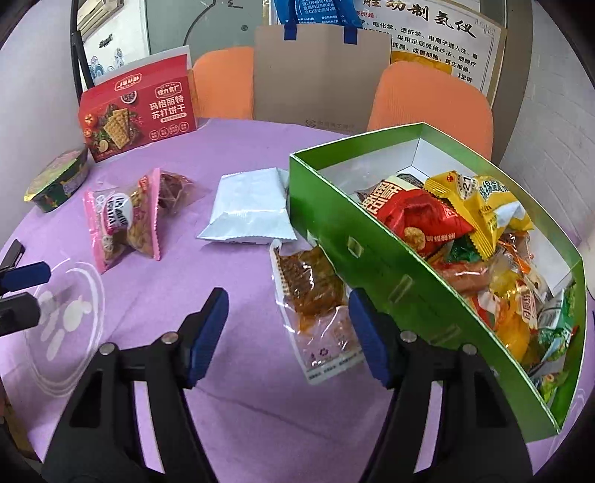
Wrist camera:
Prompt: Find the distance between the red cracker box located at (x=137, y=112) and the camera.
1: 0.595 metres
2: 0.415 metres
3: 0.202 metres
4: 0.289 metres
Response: 4

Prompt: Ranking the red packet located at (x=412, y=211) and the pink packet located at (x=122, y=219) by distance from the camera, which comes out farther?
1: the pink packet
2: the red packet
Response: 1

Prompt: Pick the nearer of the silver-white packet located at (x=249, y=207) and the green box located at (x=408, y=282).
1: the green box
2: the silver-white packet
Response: 1

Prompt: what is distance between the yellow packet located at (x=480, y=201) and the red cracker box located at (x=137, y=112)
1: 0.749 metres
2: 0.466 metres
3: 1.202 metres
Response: 2

